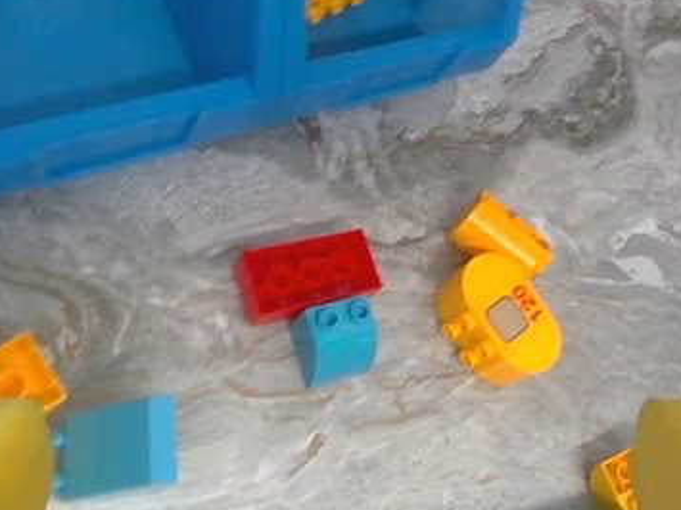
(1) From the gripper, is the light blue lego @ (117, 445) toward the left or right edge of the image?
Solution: left
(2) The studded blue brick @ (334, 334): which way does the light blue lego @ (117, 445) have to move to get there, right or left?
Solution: right
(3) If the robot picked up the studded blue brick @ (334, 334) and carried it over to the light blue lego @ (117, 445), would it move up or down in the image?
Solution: down
